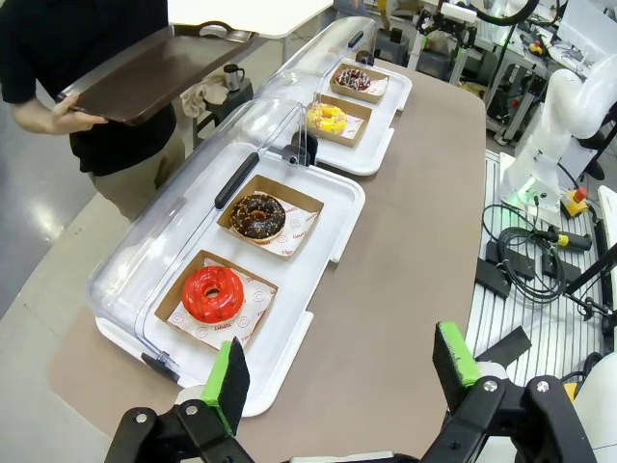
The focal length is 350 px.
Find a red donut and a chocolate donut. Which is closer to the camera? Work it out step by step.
Red donut: at (213, 291), depth: about 50.5 cm
Chocolate donut: at (257, 217), depth: about 58.5 cm
Compare the depths: 50.5 < 58.5
Closer: red donut
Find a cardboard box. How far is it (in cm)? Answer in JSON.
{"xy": [354, 110], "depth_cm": 80.0}
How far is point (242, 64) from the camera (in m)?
2.57
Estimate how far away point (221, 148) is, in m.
0.46
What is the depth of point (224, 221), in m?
0.58
